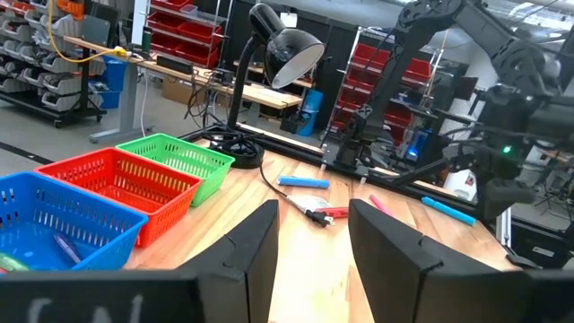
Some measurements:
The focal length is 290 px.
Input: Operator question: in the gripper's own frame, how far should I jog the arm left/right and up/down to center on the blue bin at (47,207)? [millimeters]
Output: To line the gripper up with the blue bin at (47,207) in its own frame, it should move 278mm left and 98mm down.
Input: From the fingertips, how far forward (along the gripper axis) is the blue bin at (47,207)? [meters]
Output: Ignoring sideways offset, the blue bin at (47,207) is ahead of the fingertips along the approach axis by 0.184m.
